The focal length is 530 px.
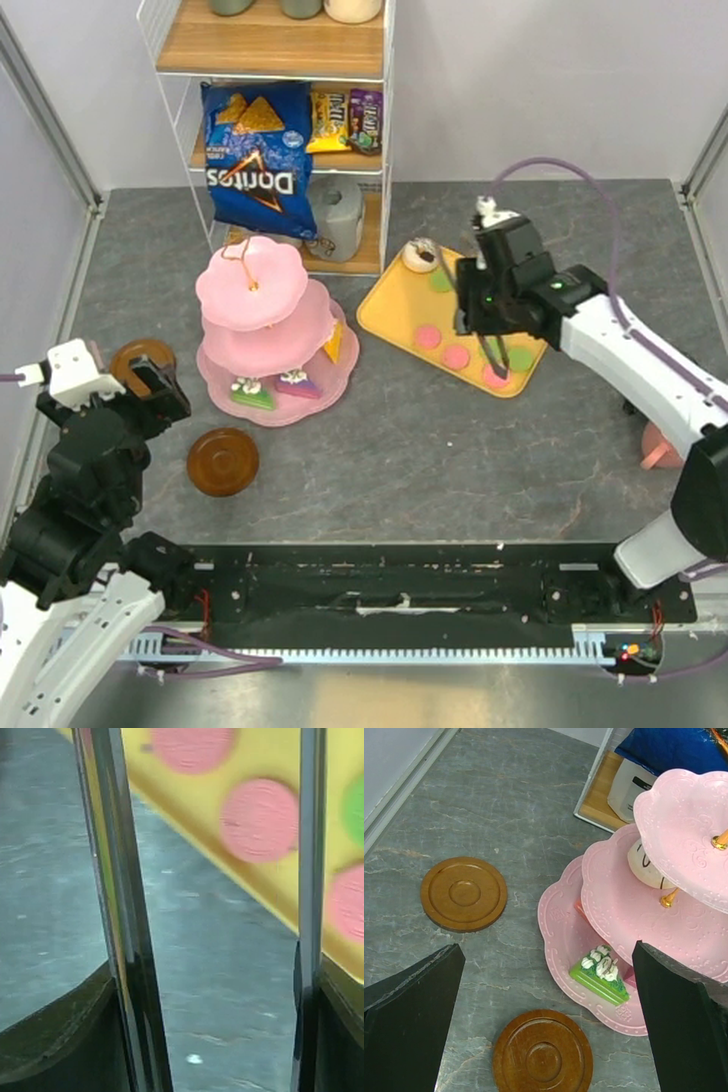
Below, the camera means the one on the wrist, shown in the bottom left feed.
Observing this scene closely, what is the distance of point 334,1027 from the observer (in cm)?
9.5

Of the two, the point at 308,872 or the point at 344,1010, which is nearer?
the point at 344,1010

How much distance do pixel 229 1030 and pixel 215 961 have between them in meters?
0.04

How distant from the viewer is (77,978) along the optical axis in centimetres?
33.5

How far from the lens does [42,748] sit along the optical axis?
307 mm

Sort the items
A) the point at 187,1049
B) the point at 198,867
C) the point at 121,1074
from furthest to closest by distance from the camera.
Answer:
the point at 187,1049 → the point at 198,867 → the point at 121,1074

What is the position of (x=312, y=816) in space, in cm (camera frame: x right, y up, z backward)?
(7.0, 5.0, -27.7)

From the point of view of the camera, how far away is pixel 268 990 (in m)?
0.31

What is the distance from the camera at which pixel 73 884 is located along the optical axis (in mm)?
321

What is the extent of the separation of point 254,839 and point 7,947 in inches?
6.66

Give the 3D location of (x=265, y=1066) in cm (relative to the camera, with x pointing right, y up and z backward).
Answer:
(5.1, -9.3, -31.7)

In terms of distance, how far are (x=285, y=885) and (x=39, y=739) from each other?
162mm

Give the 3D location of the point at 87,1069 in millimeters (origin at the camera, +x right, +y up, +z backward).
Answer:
(-15, -26, -88)

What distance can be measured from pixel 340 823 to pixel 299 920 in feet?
0.18

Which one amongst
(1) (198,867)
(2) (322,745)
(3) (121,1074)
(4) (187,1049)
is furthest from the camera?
(4) (187,1049)

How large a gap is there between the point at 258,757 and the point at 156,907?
0.334ft

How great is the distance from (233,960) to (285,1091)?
3.42 inches

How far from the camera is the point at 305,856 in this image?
282mm

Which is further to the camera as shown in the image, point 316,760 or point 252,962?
point 252,962

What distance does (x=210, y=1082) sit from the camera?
12.93 inches

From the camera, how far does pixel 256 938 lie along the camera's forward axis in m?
0.30

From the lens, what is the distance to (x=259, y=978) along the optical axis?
0.31 m

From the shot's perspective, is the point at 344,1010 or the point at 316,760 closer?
the point at 344,1010
